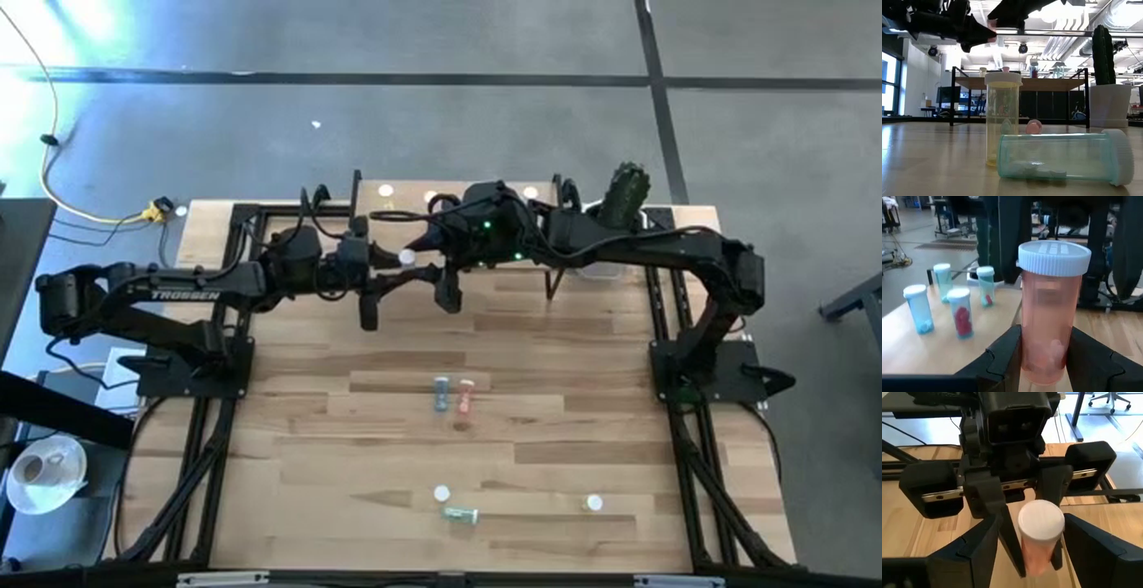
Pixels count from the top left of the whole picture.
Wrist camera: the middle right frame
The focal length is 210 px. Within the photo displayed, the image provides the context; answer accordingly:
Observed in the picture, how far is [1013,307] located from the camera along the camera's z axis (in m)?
0.334

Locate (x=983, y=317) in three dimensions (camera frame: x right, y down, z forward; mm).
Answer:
(-43, 35, 311)

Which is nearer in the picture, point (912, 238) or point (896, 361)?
point (896, 361)

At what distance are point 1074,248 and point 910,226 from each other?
6.292 meters

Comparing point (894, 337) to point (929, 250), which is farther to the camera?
point (929, 250)

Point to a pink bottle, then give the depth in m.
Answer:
[1052, 310], 0.080 m

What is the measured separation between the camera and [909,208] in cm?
543.2

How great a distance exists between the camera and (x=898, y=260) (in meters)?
3.688

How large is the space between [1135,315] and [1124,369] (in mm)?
597

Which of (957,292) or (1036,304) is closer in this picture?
(1036,304)

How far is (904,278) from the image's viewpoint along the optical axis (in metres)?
3.147

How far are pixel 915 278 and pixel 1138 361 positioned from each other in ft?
10.626

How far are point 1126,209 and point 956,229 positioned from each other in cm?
583.8

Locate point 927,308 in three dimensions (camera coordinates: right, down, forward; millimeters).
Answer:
(-111, 20, 276)

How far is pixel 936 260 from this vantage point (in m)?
3.899

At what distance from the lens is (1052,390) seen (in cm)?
35.3

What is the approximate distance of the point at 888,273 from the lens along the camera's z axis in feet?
10.908

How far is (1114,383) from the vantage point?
5.5 cm
